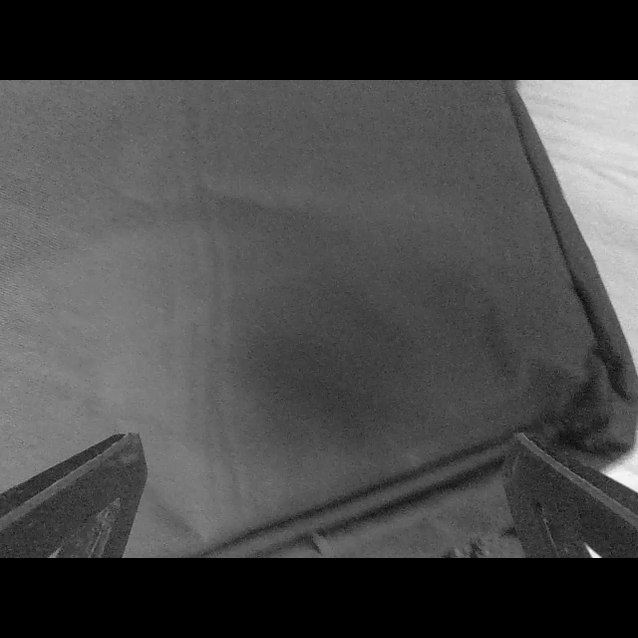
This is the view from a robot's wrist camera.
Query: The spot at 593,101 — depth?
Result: 25.4 cm
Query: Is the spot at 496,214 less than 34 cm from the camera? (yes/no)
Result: yes
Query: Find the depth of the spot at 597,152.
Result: 24.8 cm
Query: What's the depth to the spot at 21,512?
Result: 6.1 cm
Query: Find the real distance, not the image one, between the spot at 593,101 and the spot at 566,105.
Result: 1.7 cm
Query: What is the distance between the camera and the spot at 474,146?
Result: 25.1 cm
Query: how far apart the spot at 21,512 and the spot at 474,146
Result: 27.9 cm
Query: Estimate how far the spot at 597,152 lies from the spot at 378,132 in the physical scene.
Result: 14.1 cm
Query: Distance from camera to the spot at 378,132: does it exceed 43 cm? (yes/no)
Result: no
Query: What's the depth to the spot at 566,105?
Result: 25.5 cm
